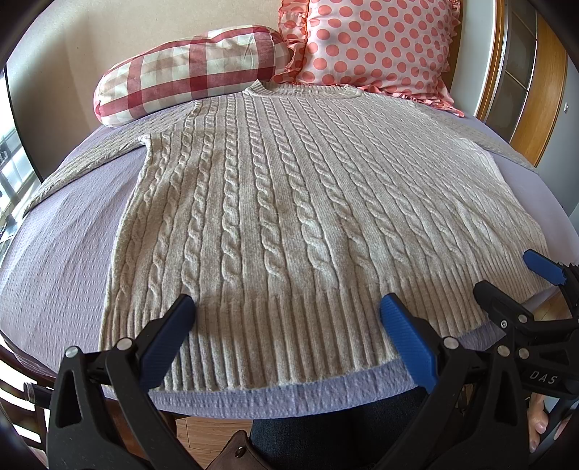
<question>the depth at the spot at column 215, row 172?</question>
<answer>18.7 cm</answer>
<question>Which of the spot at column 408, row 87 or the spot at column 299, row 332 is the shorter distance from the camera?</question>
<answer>the spot at column 299, row 332</answer>
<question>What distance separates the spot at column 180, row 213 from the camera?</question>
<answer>15.4 cm</answer>
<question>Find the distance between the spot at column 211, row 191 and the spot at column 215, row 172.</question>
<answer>2.7 cm</answer>
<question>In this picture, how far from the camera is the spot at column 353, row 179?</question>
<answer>17.9 cm</answer>
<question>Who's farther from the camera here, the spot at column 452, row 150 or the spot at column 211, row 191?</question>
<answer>the spot at column 452, row 150</answer>
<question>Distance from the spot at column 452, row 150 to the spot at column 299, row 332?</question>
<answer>31.7 cm</answer>
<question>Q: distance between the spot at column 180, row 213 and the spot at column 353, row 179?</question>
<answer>14.2 cm</answer>
